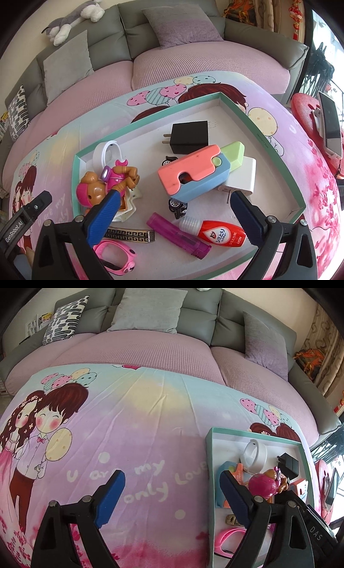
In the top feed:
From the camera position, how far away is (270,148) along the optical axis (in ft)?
0.477

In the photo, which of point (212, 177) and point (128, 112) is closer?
point (212, 177)

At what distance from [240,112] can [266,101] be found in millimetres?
116

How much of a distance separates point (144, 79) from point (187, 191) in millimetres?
419

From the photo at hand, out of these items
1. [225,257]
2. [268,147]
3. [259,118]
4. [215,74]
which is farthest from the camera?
[215,74]

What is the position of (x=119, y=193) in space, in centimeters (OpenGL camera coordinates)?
(-4.8, -3.5, -10.3)

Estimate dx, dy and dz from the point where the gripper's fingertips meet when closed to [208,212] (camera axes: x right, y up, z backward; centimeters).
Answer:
(4.0, -3.6, -1.3)

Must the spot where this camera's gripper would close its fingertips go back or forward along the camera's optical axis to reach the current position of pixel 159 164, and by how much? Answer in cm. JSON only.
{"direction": "forward", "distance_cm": 5.8}

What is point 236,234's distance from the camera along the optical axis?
0.350 feet

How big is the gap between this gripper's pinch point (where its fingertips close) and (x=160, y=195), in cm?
4.4

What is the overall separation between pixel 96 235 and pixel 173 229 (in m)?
0.092

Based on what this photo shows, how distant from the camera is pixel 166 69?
390 millimetres

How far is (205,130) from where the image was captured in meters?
0.169

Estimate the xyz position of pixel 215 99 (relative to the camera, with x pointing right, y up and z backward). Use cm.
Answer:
(7.3, 9.5, -21.6)

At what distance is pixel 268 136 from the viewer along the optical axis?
175 mm

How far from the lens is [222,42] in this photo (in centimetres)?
54.3

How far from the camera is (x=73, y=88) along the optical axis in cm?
49.6

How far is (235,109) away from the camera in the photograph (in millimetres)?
192

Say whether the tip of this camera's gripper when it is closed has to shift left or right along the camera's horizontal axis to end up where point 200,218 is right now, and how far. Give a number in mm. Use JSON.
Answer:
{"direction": "right", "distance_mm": 30}

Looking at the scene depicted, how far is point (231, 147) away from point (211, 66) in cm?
38.6

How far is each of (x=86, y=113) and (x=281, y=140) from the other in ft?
1.543

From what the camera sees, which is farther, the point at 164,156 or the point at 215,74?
the point at 215,74

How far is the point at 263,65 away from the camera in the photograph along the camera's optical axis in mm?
393

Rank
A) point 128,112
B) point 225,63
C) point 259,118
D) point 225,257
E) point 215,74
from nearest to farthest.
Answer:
point 225,257
point 259,118
point 128,112
point 215,74
point 225,63

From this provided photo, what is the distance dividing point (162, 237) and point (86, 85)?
66.9cm

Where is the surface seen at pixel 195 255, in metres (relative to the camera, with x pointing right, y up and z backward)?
(0.023, -0.114, -0.111)
